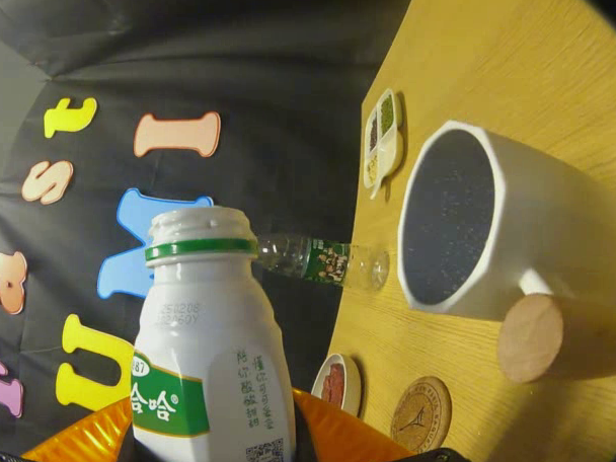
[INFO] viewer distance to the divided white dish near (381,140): 0.52 m
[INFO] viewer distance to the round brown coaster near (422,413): 0.22 m
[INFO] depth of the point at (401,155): 0.45 m
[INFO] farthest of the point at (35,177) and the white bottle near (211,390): the point at (35,177)
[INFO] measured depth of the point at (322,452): 0.08 m
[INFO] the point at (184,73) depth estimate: 0.92 m
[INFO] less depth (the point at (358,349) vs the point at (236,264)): the point at (236,264)
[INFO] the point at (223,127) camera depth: 0.94 m
